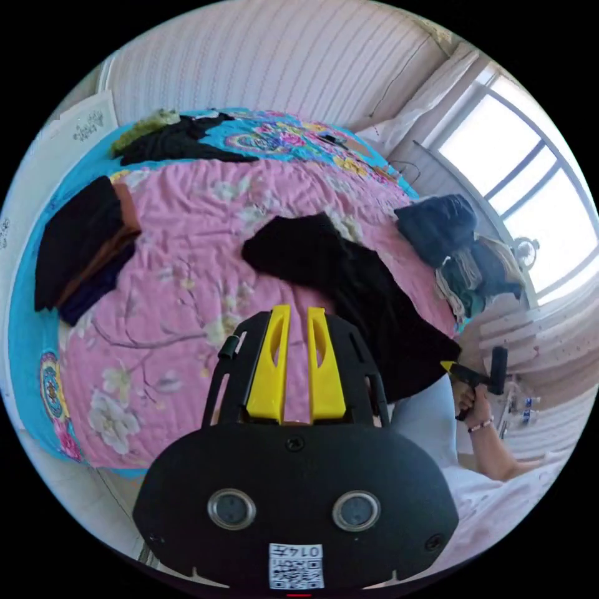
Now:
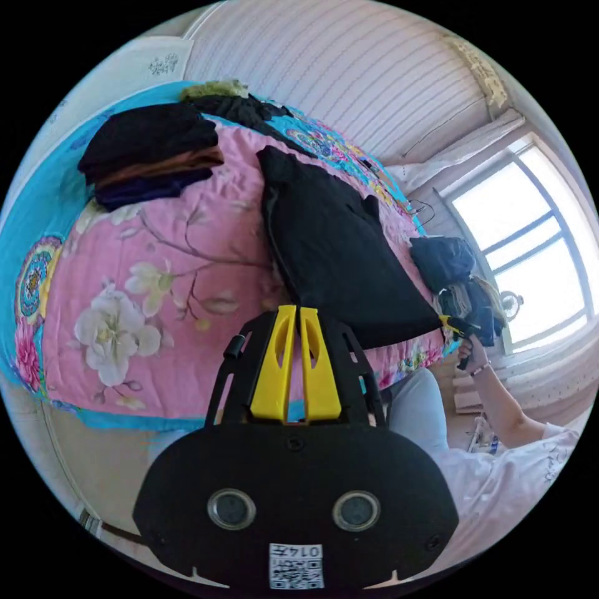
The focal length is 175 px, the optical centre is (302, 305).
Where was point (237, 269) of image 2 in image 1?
[174, 348]
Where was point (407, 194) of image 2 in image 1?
[386, 155]
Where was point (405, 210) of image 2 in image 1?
[387, 175]
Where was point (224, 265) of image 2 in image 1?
[162, 348]
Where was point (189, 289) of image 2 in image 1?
[143, 378]
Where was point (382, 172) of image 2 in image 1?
[352, 140]
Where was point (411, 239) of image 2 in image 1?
[396, 211]
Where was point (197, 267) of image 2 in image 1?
[142, 358]
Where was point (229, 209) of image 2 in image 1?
[156, 284]
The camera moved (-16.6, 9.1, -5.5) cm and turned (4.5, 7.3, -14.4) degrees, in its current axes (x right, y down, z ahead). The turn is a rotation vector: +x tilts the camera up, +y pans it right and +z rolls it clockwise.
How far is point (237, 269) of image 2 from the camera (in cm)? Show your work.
Match in image 1: (174, 348)
Lens distortion: too large to triangulate
Estimated depth ≈ 27.5 cm
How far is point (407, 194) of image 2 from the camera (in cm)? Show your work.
Match in image 1: (386, 155)
Lens distortion: too large to triangulate
Estimated depth ≈ 181.1 cm
